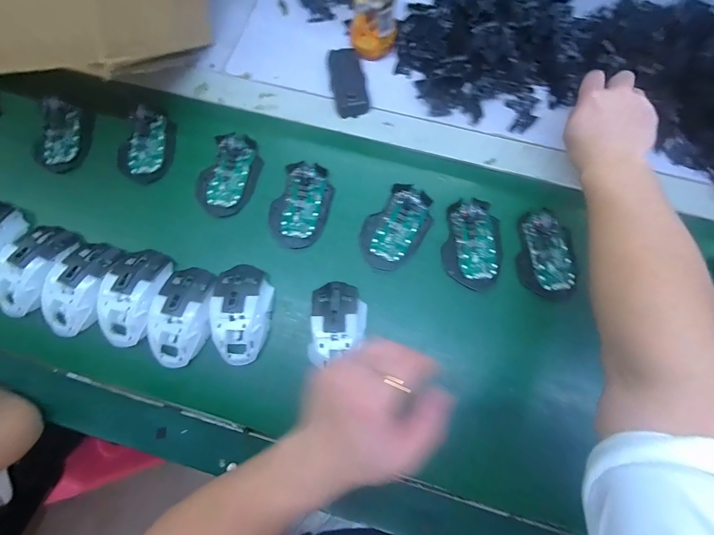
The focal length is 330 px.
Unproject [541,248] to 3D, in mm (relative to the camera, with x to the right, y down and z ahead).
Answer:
(234, -24, 414)

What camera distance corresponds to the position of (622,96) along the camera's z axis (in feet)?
1.135

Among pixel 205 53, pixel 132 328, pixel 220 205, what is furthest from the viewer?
pixel 205 53

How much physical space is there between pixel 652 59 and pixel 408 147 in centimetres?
34.3

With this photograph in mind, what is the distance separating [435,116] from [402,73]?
0.088 metres

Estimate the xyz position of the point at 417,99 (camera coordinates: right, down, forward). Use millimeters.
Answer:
(89, -245, 476)

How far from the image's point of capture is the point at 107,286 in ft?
1.248

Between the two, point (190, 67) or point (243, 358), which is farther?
point (190, 67)

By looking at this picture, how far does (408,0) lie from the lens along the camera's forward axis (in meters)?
0.515

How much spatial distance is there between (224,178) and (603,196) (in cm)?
44.6

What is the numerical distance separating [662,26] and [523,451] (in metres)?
0.626

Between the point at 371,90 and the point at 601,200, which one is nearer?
the point at 601,200

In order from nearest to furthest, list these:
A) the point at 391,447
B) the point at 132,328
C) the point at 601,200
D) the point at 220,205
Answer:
1. the point at 391,447
2. the point at 601,200
3. the point at 132,328
4. the point at 220,205

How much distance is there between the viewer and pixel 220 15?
0.504m

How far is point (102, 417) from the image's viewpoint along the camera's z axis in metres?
0.387

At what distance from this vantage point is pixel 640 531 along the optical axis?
19.2 centimetres

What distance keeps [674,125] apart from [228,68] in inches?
25.08

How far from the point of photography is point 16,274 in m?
0.394

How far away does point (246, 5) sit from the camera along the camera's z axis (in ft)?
1.694

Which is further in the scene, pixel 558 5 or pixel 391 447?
pixel 558 5

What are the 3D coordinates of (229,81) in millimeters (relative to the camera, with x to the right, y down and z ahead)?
(-192, -282, 494)

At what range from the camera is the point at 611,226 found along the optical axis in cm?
30.3

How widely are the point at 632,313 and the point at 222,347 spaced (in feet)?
1.312
